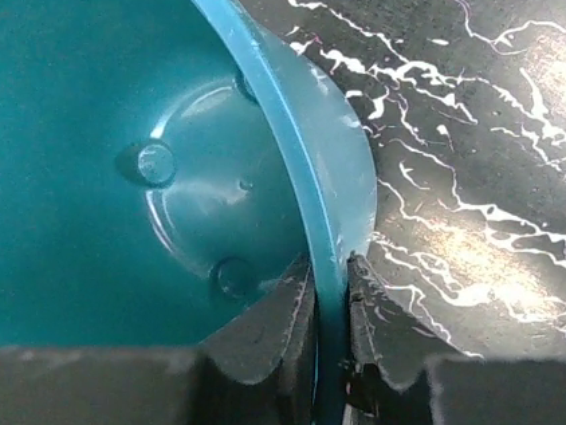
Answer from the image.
**Does pixel (498,51) fall at a range of less than 14 centimeters from the camera?**
no

**How far into the scene is pixel (314,46), counting from the camera? Give it in centimeters. Tell me briefly.**
I'd estimate 37.4 centimeters.

**how far is pixel (348,290) from pixel (314,46) in real life
Give it in centimeters. Tell me briefly.**
I get 29.2 centimeters.

**how about pixel (317,192), is it farther than 5 centimeters from the camera**
yes

**Is pixel (330,219) or pixel (392,173) the nearer one? Tell me briefly.**
Pixel (330,219), it seems.

**Under 30 centimeters from the camera, pixel (348,290)?**
yes

**Where along the depth axis is pixel (216,12), counting from the camera? Give it in centimeters. Tell me briefly.**
The camera is 10.3 centimeters from pixel (216,12).

**distance from pixel (317,192) to pixel (216,12)? Give it in centimeters. Tell me briefly.**
roughly 4.1 centimeters

